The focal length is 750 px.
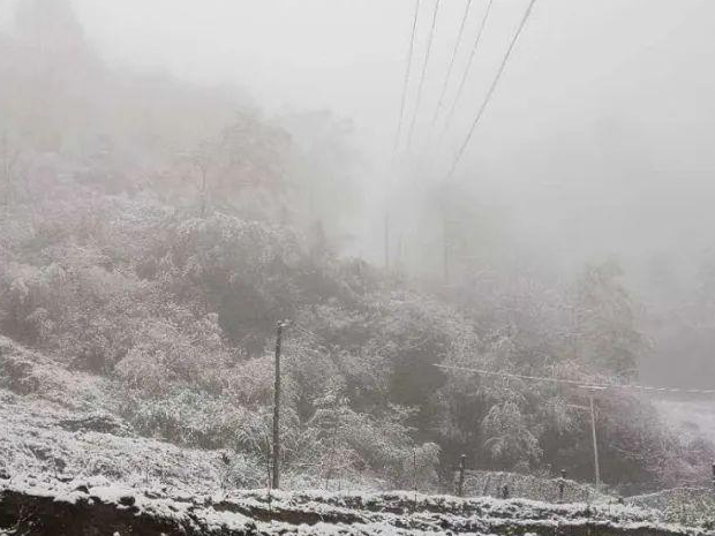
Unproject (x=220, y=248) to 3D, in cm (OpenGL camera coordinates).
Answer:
(-832, 117, -4493)

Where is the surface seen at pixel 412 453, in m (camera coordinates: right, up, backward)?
(2.62, -9.02, -36.35)

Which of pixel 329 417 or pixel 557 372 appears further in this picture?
pixel 557 372

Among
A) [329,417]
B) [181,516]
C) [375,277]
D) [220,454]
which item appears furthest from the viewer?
[375,277]

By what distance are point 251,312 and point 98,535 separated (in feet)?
117

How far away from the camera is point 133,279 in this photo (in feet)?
137

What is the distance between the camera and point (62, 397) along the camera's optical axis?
31.3 meters

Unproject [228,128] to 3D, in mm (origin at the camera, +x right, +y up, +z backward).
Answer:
(-10170, 10961, -58402)

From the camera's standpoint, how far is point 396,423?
39171 millimetres

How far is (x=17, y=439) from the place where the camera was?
77.8ft

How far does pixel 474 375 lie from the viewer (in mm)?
42974

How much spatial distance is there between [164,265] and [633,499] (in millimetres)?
28460

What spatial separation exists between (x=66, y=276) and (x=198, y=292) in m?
7.55

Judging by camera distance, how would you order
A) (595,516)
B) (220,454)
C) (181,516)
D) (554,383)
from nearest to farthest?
(181,516) < (595,516) < (220,454) < (554,383)

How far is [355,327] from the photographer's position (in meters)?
45.4

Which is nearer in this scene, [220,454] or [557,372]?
[220,454]

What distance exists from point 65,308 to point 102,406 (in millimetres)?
8330

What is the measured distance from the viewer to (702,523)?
2487 cm

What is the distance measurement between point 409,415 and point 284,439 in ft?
30.7

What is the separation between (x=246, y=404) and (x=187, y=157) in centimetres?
2809

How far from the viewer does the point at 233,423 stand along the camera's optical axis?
106 ft

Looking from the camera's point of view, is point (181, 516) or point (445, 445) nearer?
point (181, 516)

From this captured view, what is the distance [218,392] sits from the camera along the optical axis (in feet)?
118
